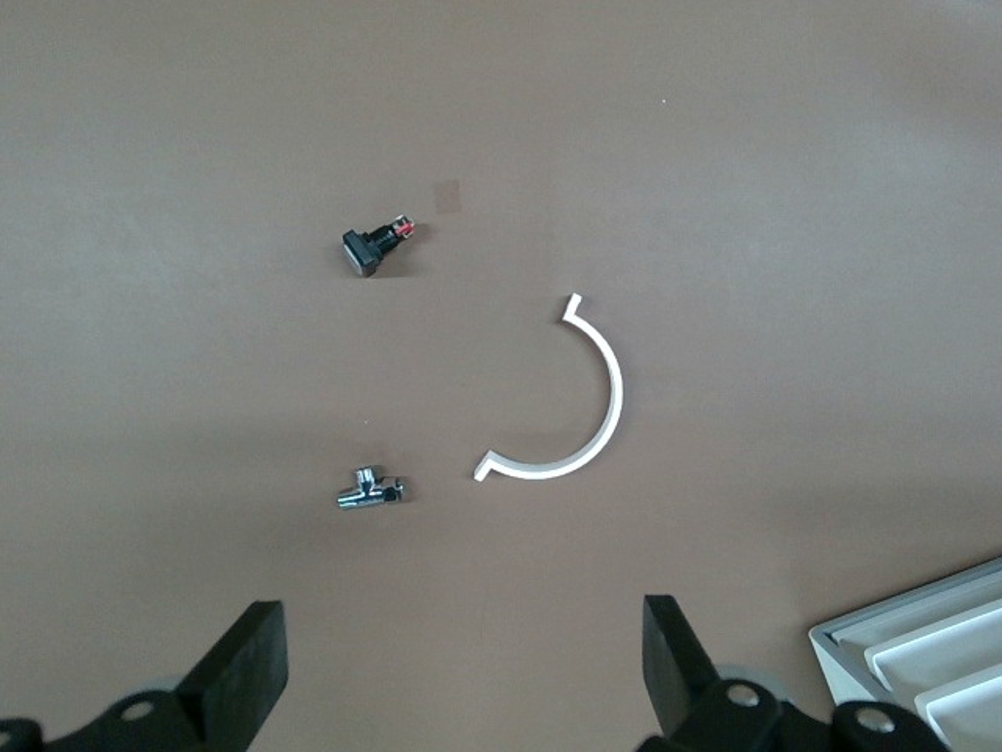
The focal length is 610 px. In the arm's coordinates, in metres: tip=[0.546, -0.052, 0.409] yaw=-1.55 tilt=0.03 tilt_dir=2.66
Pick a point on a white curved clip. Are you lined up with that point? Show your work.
White curved clip: pixel (492, 461)
Where the gripper would land: (501, 400)
Error right in the image ≈ -0.009 m
Error up in the image ≈ -0.055 m
Image right, in the arm's axes = (cos(yaw), sin(yaw)) = (cos(-1.55), sin(-1.55)) = (0.021, -1.000)
Image up, in the arm's axes = (-sin(yaw), cos(yaw)) = (1.000, 0.021)
Move = error right × image right + error up × image up = -0.009 × (0.021, -1.000) + (-0.055) × (1.000, 0.021) = (-0.055, 0.008) m
New position = tip + move = (0.546, -0.052) + (-0.055, 0.008) = (0.491, -0.044) m
Distance to move = √((-0.055)² + 0.008²) = 0.056 m
Lined up (within 0.02 m)? 0.056 ≥ 0.02, so no
